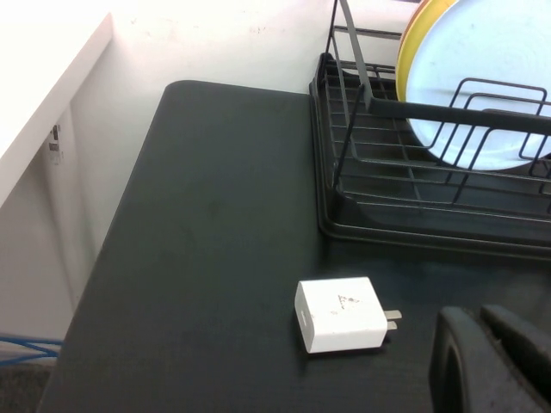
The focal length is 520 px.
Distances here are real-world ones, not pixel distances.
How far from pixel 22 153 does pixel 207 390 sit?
0.957 ft

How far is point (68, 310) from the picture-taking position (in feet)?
3.056

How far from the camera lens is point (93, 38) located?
61.7cm

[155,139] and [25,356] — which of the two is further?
[25,356]

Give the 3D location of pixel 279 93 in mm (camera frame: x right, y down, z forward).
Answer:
(10, -158, 682)

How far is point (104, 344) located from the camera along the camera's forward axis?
352mm

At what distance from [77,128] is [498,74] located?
54.1 centimetres

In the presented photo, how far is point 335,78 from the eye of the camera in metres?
0.656

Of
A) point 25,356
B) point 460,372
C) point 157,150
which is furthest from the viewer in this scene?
point 25,356

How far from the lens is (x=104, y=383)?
0.329 m

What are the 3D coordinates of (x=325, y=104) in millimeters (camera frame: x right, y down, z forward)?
(63, -128, 608)

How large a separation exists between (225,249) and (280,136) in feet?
0.670

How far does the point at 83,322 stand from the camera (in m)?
0.365

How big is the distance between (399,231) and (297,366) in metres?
0.169

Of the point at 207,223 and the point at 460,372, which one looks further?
the point at 207,223

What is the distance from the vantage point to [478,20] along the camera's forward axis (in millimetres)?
476

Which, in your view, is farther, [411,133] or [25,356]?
[25,356]

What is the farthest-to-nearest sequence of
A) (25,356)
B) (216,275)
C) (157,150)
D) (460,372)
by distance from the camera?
(25,356) → (157,150) → (216,275) → (460,372)

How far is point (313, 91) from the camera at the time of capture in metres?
0.653

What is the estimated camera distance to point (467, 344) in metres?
0.092

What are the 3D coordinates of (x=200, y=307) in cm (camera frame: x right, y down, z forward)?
(-5.3, 7.0, 38.5)

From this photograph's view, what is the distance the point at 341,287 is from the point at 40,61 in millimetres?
418

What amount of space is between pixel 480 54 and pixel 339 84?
19.1cm
